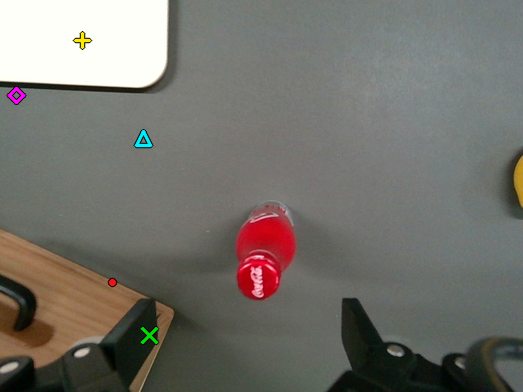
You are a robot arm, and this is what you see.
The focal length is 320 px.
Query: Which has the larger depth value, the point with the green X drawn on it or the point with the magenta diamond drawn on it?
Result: The point with the magenta diamond drawn on it.
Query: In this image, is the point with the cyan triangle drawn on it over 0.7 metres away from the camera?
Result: Nope.
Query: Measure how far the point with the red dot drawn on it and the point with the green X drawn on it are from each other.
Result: 0.30 metres.
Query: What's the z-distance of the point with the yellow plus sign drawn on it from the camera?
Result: 0.36 metres.
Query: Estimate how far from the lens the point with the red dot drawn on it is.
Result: 0.39 metres.
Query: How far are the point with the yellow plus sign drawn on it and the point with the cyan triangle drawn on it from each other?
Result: 0.13 metres.
